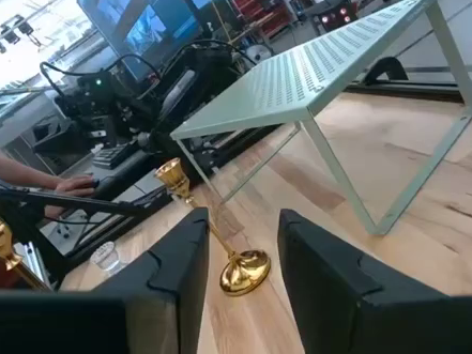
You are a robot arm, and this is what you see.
(1) How far ahead of your fingertips is the gold candlestick @ (247, 268), counting only the way the gripper faces? A rough figure will do.
Solution: 24 cm
(2) How should I move — left/right, up/down — so the gripper aims at the gold candlestick @ (247, 268)? A rough figure will do.
Solution: right by 3 cm; down by 20 cm
